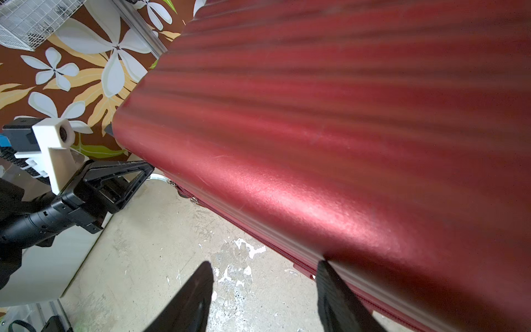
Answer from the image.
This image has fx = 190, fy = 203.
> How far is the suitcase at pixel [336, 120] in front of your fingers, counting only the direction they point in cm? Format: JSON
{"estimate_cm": 3.1}
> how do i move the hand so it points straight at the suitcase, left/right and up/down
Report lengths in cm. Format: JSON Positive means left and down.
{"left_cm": -3.6, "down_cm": -6.5}
